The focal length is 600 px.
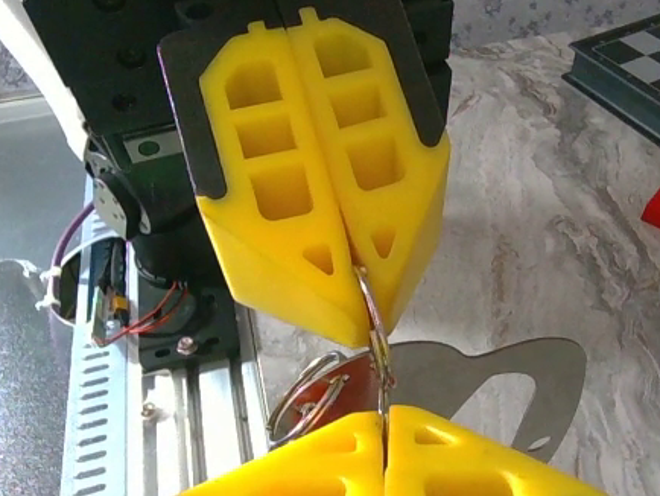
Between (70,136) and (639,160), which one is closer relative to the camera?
(70,136)

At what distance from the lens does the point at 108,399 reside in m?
0.425

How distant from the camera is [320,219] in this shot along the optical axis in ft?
0.367

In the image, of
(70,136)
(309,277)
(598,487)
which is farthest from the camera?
(70,136)

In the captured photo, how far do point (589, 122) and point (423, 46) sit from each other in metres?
0.497

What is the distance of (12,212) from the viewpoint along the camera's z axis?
55.6cm

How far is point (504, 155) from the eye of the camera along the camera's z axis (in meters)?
0.567

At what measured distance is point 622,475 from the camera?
36.0cm

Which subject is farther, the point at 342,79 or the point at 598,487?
the point at 598,487

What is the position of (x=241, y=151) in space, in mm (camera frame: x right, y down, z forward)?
(-17, -19, 115)

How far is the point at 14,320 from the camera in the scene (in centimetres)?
47.6

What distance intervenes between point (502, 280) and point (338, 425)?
0.403 meters

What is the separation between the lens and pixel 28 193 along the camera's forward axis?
0.573 metres

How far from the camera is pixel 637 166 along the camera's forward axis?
544mm

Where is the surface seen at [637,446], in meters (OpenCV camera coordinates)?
(0.197, 0.127, 0.370)

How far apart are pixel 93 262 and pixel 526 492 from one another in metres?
0.496

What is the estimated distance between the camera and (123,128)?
159 mm

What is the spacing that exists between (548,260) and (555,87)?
0.860 ft

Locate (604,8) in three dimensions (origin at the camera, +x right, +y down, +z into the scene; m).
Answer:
(0.381, -0.333, 0.778)

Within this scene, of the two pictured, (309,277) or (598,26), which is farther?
(598,26)

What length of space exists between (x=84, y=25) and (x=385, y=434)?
109 mm

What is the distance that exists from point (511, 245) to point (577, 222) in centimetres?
6.7

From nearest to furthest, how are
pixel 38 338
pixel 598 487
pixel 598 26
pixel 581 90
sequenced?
pixel 598 487, pixel 38 338, pixel 581 90, pixel 598 26
